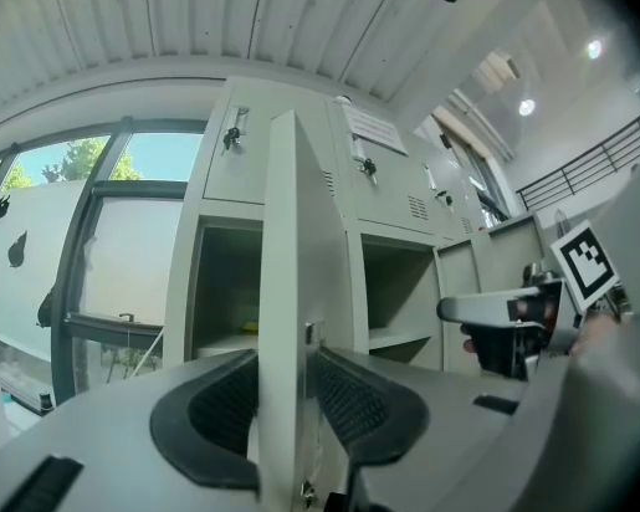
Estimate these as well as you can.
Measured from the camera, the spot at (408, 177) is 0.510 metres away.
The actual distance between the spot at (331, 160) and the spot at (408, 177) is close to 0.254 metres.
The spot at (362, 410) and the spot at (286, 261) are 0.076 metres apart.
